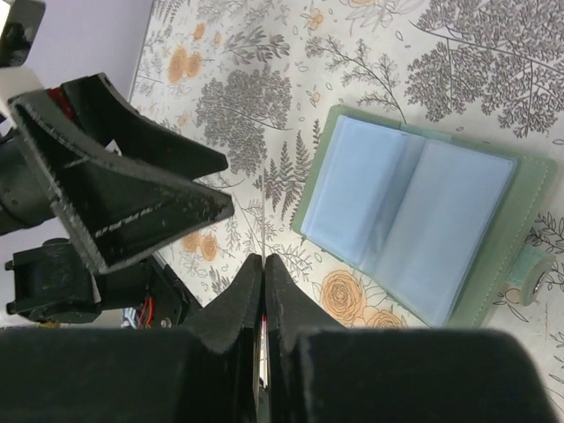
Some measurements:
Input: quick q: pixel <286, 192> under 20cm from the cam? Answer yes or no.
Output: no
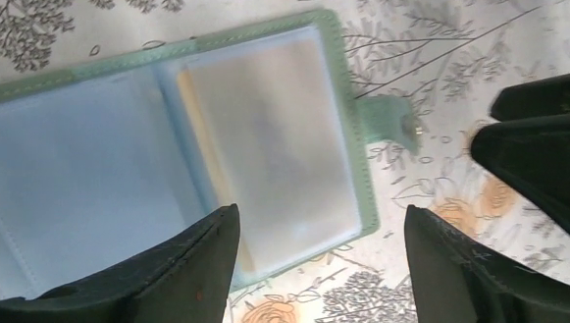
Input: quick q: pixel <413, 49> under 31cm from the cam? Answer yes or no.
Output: yes
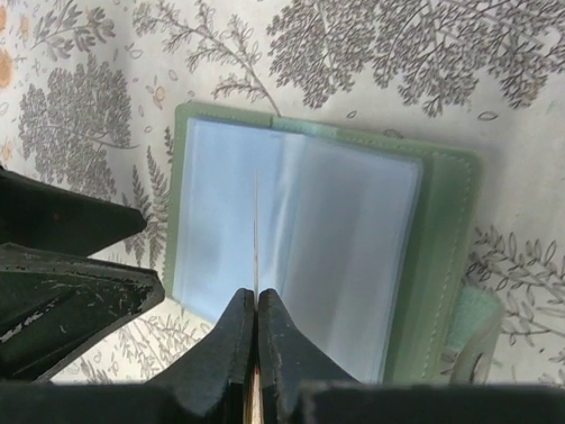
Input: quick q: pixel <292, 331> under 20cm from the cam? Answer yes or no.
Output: yes
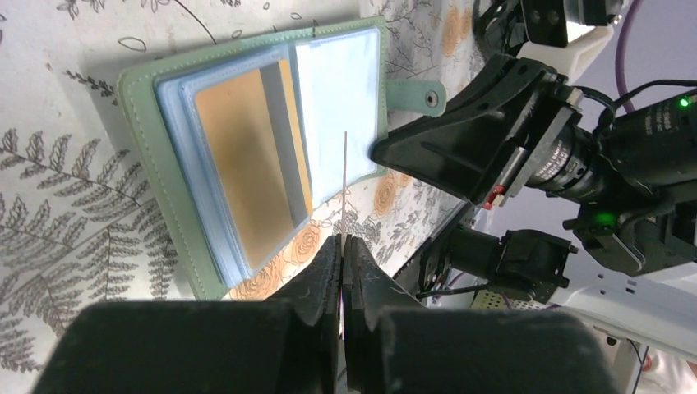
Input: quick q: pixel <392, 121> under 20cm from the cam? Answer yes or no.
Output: no
